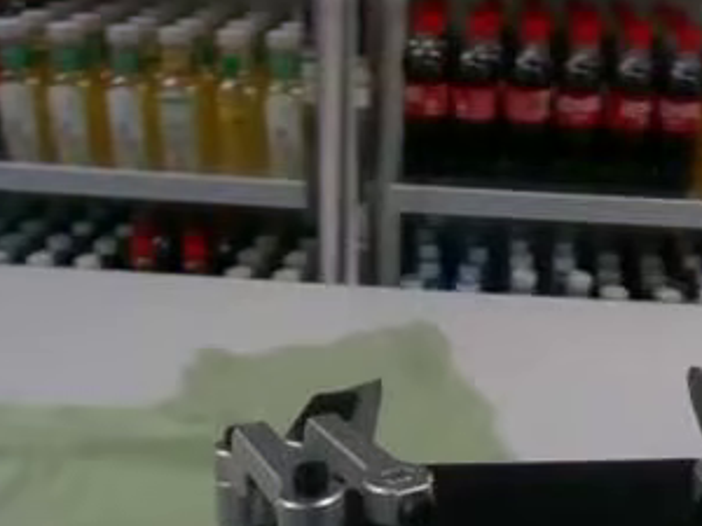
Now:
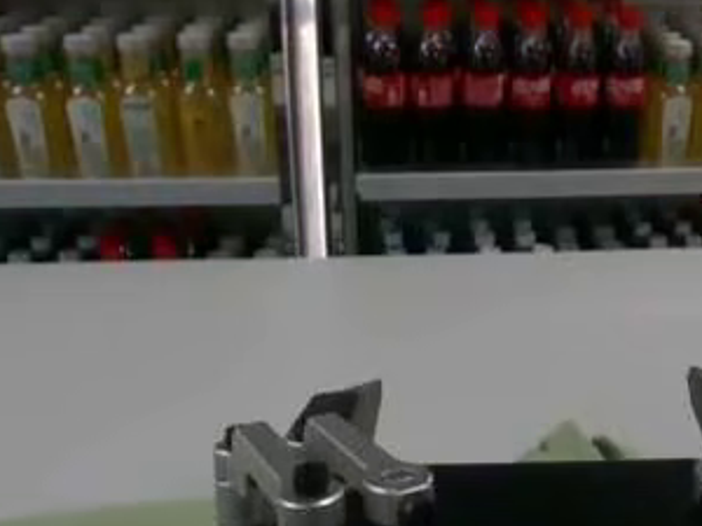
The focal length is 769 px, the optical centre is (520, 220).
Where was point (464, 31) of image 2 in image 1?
[511, 43]
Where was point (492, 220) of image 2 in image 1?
[532, 241]
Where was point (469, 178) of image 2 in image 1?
[506, 197]
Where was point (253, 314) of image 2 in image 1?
[216, 345]
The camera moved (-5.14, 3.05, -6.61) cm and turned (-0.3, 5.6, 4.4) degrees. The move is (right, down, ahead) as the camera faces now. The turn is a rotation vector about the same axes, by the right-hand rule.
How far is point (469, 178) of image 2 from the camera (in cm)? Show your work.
Same point in image 1: (506, 197)
Lens distortion: small
With the camera's turn undone = (506, 197) rotated by (0.3, -5.6, -4.4) degrees = (429, 197)
Disparity in x = 429 - 469 = -40 px
Pixels from centre = 429 - 520 = -91 px
Depth = (focal length * move right - pixels from centre * move ahead) / disparity = (769 * (-5.14) - (-91) * (-6.61)) / (-40) = (-3952.66 - 601.51) / (-40) = -4554.17 / (-40) = 113.9 cm
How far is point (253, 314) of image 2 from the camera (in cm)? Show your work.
Same point in image 1: (216, 345)
Lens distortion: small
With the camera's turn undone = (216, 345) rotated by (0.3, -5.6, -4.4) degrees = (137, 373)
Disparity in x = 137 - 253 = -116 px
Pixels from centre = 137 - 520 = -383 px
Depth = (focal length * move right - pixels from centre * move ahead) / disparity = (769 * (-5.14) - (-383) * (-6.61)) / (-116) = (-3952.66 - 2531.63) / (-116) = -6484.29 / (-116) = 55.9 cm
